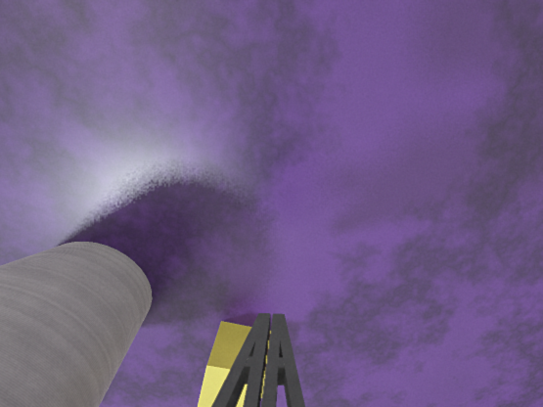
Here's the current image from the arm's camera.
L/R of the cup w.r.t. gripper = Left
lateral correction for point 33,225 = Left
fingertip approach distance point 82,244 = 4.8 cm
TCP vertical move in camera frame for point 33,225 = Up
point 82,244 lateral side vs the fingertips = Left
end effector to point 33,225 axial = 5.1 cm
